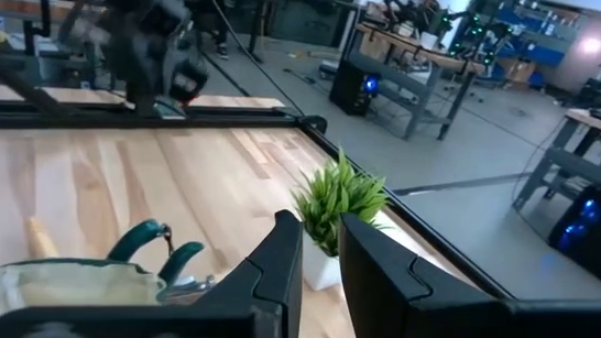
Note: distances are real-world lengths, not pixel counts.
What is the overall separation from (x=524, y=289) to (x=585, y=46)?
4.232m

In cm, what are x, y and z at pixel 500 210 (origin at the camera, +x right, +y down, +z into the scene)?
(156.3, 32.8, 281.7)

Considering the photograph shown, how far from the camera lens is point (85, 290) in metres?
0.212

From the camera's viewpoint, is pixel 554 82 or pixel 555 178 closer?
pixel 555 178

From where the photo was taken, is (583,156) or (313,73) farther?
(313,73)

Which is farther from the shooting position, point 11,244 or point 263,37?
point 263,37

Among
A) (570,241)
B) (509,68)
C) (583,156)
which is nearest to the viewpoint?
(570,241)

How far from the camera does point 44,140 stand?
0.564m

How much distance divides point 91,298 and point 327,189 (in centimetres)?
25.5

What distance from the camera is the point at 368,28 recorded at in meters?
3.836

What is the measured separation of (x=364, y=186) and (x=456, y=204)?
8.439 feet

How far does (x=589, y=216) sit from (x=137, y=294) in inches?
118.07

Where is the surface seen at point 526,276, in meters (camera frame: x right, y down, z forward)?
(1.354, 0.646, 2.149)

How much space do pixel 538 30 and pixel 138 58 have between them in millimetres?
6004

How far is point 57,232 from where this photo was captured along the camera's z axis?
413 millimetres

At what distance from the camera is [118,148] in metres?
0.604

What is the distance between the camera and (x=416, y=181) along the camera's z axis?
2.899 m

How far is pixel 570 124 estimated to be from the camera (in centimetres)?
264.2

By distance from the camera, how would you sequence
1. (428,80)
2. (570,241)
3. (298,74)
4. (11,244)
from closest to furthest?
(11,244), (570,241), (428,80), (298,74)

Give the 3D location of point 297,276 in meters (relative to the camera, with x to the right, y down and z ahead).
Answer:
(-0.001, 0.023, 0.076)

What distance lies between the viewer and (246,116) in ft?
2.772

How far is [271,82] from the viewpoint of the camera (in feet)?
13.264

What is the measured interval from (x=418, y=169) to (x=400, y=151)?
30.5 cm
